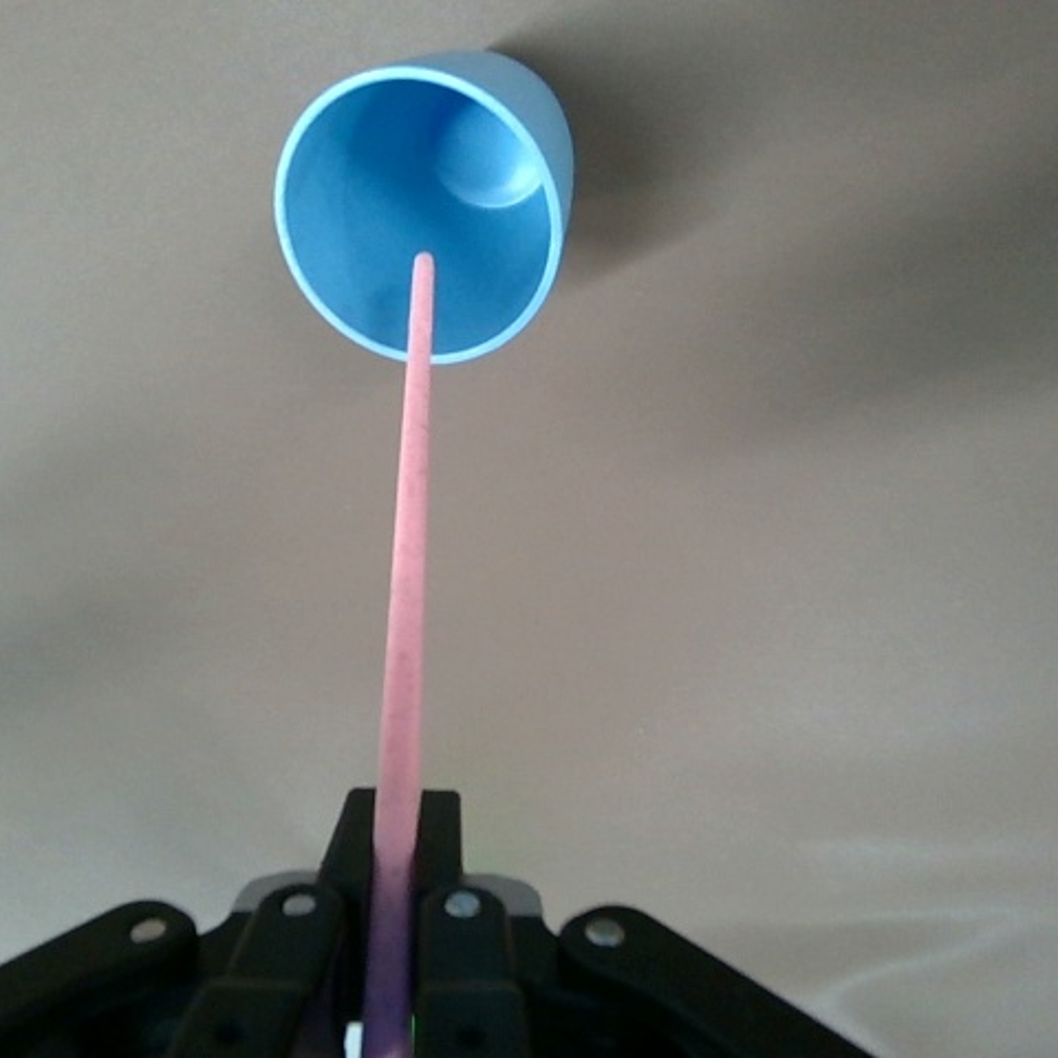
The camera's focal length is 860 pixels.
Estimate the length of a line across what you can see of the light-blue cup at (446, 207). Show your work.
Actual span ≈ 8.1 cm
Endpoints: (276, 207), (569, 207)
Span in pixels = 569 - 276 = 293 px
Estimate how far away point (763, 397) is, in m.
0.338
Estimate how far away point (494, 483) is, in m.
0.393
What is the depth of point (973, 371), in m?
0.313
